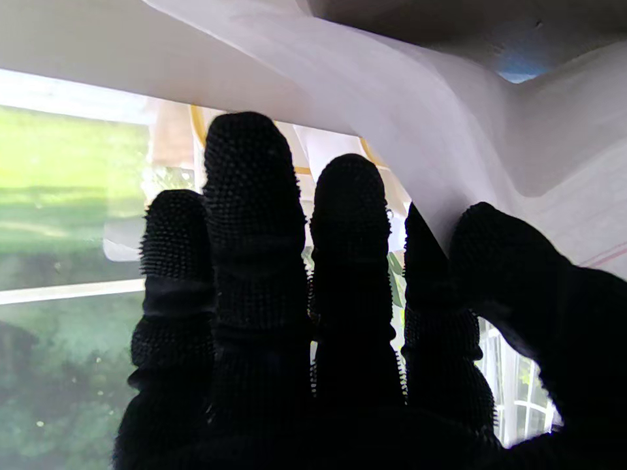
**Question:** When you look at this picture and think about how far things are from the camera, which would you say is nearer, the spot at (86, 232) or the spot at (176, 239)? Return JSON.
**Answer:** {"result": "spot at (176, 239)"}

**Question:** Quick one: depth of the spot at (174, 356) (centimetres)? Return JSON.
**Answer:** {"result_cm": 9.6}

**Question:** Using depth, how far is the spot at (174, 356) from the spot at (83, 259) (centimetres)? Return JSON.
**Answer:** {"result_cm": 34.6}

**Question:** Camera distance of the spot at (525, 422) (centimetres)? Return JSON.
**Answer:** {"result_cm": 102.2}

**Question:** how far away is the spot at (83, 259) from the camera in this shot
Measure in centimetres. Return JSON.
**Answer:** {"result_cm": 37.7}

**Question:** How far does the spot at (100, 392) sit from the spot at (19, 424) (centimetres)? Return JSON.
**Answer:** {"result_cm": 6.9}

